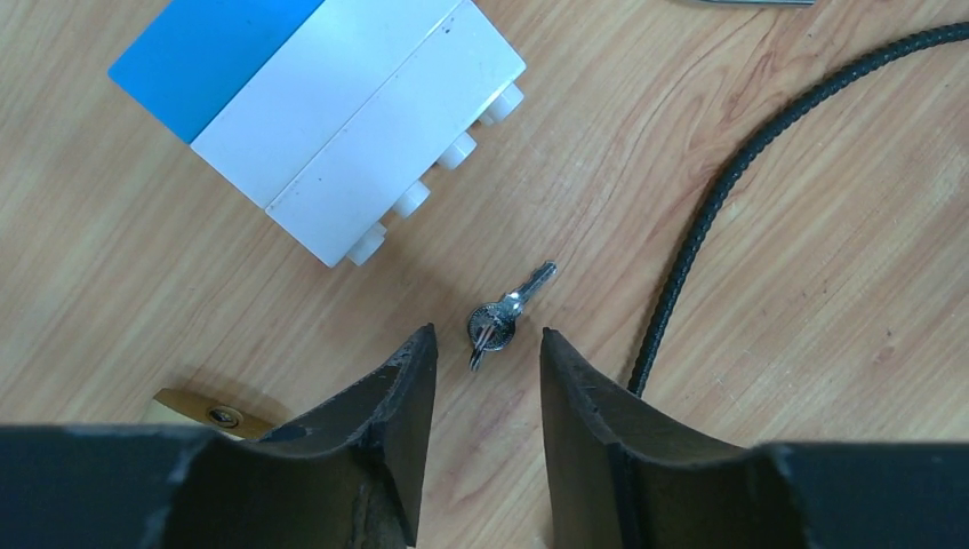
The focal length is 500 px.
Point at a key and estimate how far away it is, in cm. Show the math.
Position in the image: (493, 319)
Edges: (472, 342), (555, 274)
Size in the image = √((555 - 472)² + (342 - 274)²) = 107 px
Actual size ≈ 3.3 cm
Depth = focal length × actual size / size in the image = 500 × 3.3 / 107 = 15.4 cm
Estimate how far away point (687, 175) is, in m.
0.155
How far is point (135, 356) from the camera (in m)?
0.140
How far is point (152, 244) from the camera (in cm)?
13.4
